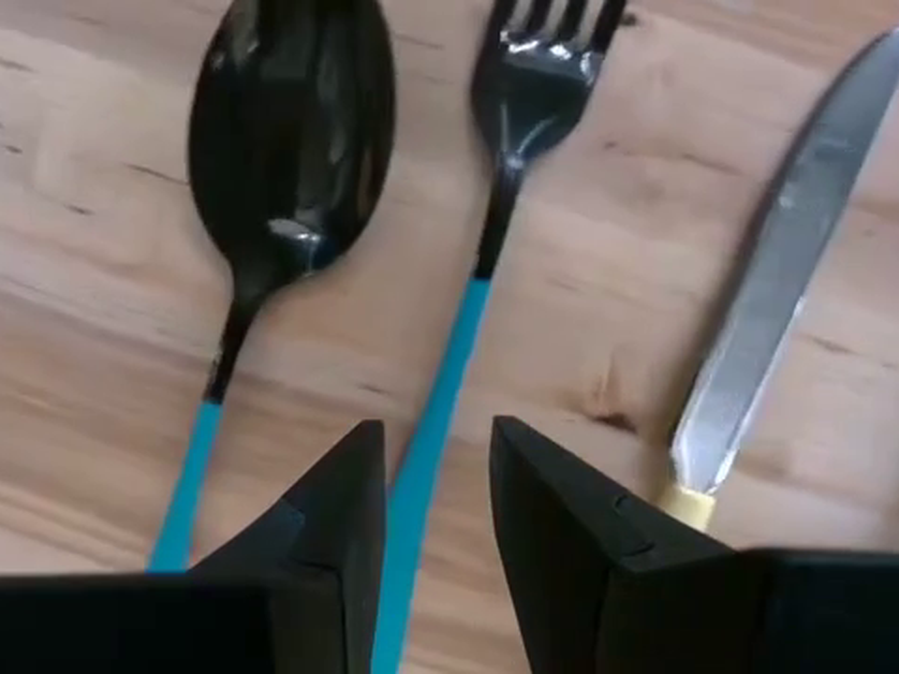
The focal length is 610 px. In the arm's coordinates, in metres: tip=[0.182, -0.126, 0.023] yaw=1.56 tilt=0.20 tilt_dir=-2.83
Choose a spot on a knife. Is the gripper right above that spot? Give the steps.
Knife: pixel (804, 203)
Where the gripper would land: (434, 397)
Offset right in the picture ≈ 0.081 m
Offset up in the picture ≈ 0.044 m
Picture right, in the arm's axes = (cos(yaw), sin(yaw)) = (cos(1.56), sin(1.56)) = (0.011, 1.000)
Picture up, in the arm's axes = (-sin(yaw), cos(yaw)) = (-1.000, 0.011)
Move = offset right × picture right + offset up × picture up = 0.081 × (0.011, 1.000) + 0.044 × (-1.000, 0.011) = (-0.043, 0.081) m
New position = tip + move = (0.182, -0.126) + (-0.043, 0.081) = (0.139, -0.045) m
Length of the move = √((-0.043)² + 0.081²) = 0.092 m
Lined up (within 0.02 m)? 0.092 ≥ 0.02, so no
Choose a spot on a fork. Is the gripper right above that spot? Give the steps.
Fork: pixel (538, 66)
Where the gripper would land: (434, 397)
Offset right in the picture ≈ 0.021 m
Offset up in the picture ≈ 0.071 m
Picture right, in the arm's axes = (cos(yaw), sin(yaw)) = (cos(1.56), sin(1.56)) = (0.011, 1.000)
Picture up, in the arm's axes = (-sin(yaw), cos(yaw)) = (-1.000, 0.011)
Move = offset right × picture right + offset up × picture up = 0.021 × (0.011, 1.000) + 0.071 × (-1.000, 0.011) = (-0.071, 0.022) m
New position = tip + move = (0.182, -0.126) + (-0.071, 0.022) = (0.111, -0.104) m
Length of the move = √((-0.071)² + 0.022²) = 0.074 m
Lined up (within 0.02 m)? 0.074 ≥ 0.02, so no
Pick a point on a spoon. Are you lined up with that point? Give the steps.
Spoon: pixel (293, 113)
Where the gripper would land: (434, 397)
Offset right in the picture ≈ -0.027 m
Offset up in the picture ≈ 0.060 m
Picture right, in the arm's axes = (cos(yaw), sin(yaw)) = (cos(1.56), sin(1.56)) = (0.011, 1.000)
Picture up, in the arm's axes = (-sin(yaw), cos(yaw)) = (-1.000, 0.011)
Move = offset right × picture right + offset up × picture up = -0.027 × (0.011, 1.000) + 0.060 × (-1.000, 0.011) = (-0.060, -0.026) m
New position = tip + move = (0.182, -0.126) + (-0.060, -0.026) = (0.122, -0.152) m
Length of the move = √((-0.060)² + (-0.026)²) = 0.065 m
Lined up (within 0.02 m)? 0.065 ≥ 0.02, so no
